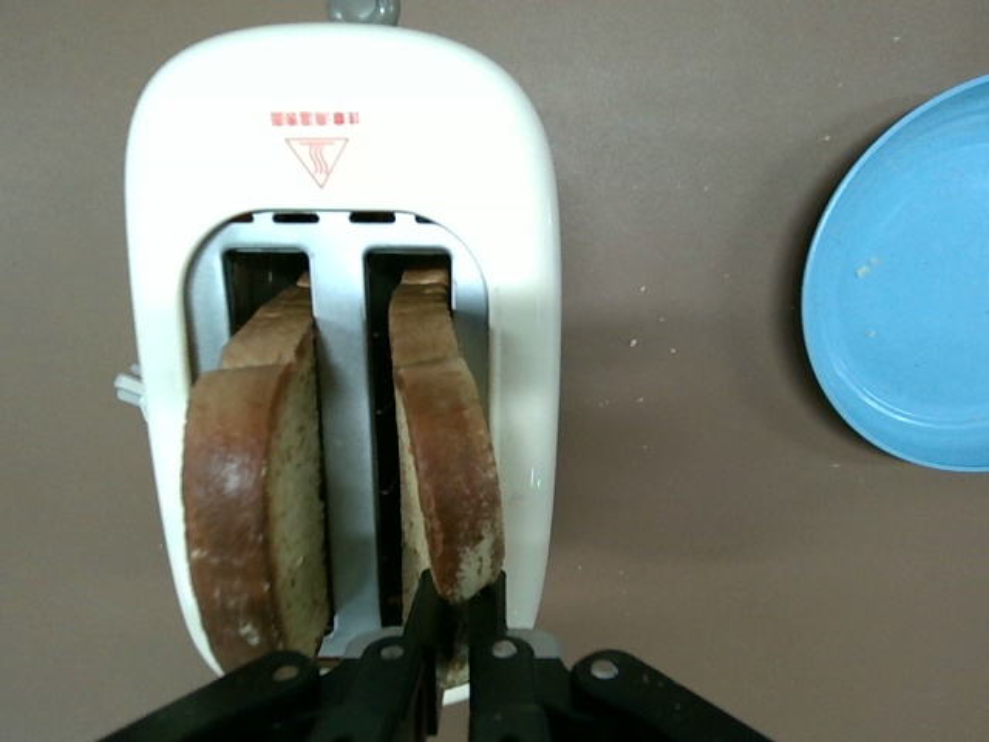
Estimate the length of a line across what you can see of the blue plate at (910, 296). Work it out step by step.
True size: about 16.7 cm
Edges: (894, 125), (894, 455)
Size in pixels = 455 - 125 = 330 px
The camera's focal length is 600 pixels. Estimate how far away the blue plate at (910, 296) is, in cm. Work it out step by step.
Depth = focal length * true size / size in pixels = 600 * 16.7 / 330 = 30.4 cm
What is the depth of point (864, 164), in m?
0.282
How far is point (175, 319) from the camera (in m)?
0.175
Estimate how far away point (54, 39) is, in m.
0.308
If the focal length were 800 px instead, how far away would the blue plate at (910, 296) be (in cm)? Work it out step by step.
Depth = focal length * true size / size in pixels = 800 * 16.7 / 330 = 40.5 cm
